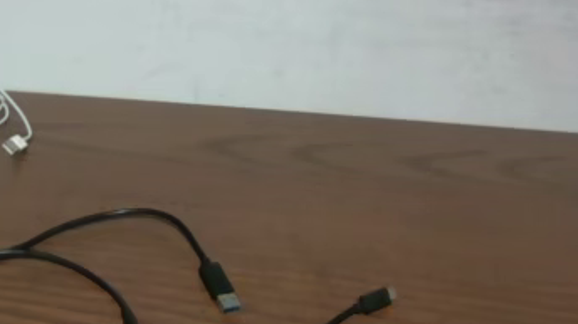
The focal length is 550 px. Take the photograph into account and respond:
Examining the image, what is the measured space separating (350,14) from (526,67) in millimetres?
202

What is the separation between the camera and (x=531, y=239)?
445 mm

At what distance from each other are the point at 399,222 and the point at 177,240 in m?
0.18

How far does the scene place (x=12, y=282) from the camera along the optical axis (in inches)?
13.06

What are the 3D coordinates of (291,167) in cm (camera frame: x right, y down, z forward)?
(0.1, 0.5, 50.7)

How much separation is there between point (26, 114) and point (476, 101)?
484 mm

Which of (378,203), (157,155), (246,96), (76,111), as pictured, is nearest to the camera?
(378,203)

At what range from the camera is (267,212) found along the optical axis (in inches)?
17.22

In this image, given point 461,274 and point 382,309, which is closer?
point 382,309

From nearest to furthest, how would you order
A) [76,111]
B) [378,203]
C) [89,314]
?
[89,314]
[378,203]
[76,111]

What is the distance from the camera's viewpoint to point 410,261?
40.2 cm

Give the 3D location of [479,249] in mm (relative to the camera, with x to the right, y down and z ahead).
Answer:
(145, 67, 425)

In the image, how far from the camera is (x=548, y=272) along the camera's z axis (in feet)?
1.33

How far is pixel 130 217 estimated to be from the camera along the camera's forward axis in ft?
1.34

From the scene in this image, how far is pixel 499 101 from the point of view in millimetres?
628

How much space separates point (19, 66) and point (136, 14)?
0.15m

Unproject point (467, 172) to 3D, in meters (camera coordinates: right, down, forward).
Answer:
(0.169, 0.010, 0.534)

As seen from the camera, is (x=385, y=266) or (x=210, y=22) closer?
(x=385, y=266)

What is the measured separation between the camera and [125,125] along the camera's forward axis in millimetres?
549

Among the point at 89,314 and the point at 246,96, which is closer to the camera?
the point at 89,314

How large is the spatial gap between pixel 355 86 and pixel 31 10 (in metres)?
0.35

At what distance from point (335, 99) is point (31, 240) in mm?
363

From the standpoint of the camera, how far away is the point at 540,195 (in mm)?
509
